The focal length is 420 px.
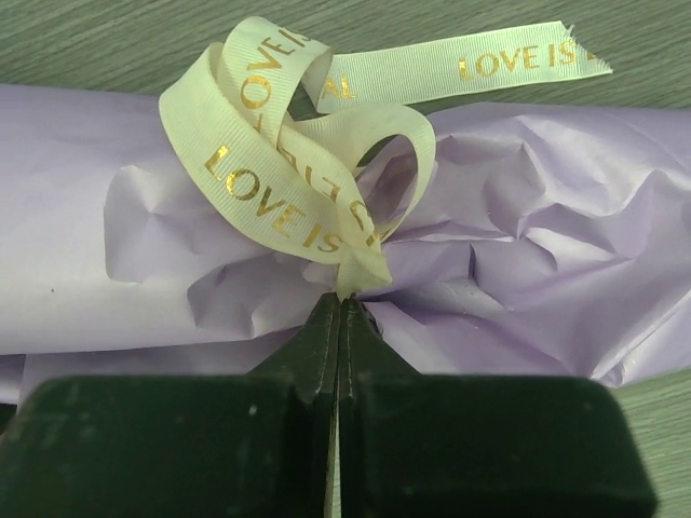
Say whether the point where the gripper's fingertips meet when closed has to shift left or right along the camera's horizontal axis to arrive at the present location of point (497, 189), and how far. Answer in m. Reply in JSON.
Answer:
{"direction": "right", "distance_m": 0.061}

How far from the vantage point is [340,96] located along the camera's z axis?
191mm

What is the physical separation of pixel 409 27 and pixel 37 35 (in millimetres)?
176

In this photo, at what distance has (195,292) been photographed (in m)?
0.138

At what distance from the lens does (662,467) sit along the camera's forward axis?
201 mm

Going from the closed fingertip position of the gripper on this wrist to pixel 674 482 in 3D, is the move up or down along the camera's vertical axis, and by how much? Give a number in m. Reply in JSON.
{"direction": "down", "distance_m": 0.090}

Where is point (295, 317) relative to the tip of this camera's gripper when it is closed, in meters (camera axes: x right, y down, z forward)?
(-0.016, 0.003, 0.003)

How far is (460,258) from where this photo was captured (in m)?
0.175

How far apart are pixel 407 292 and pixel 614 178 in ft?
0.298

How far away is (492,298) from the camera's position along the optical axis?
181 mm

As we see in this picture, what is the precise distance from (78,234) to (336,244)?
78 millimetres

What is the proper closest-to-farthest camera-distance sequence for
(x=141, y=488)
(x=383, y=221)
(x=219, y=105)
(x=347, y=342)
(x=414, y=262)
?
(x=141, y=488) → (x=347, y=342) → (x=219, y=105) → (x=383, y=221) → (x=414, y=262)

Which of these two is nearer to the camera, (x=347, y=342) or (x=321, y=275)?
(x=347, y=342)

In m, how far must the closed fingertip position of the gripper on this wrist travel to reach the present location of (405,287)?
0.040

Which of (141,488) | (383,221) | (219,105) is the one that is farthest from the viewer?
(383,221)

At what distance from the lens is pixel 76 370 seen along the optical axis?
159 mm

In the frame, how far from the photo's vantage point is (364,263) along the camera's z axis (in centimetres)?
14.2

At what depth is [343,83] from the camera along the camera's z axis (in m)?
0.191

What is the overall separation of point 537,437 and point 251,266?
12.7 cm

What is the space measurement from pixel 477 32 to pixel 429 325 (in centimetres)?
13.0

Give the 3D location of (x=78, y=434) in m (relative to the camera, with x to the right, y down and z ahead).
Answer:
(-0.020, 0.013, 0.031)

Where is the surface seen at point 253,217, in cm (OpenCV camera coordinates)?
(-2.9, -1.3, 13.0)

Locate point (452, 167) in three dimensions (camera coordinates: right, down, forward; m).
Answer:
(0.041, -0.035, 0.164)

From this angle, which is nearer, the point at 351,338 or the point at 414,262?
the point at 351,338

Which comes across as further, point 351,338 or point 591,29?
point 591,29

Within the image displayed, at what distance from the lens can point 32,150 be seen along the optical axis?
0.425 feet

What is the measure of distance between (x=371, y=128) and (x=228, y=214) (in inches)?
2.29
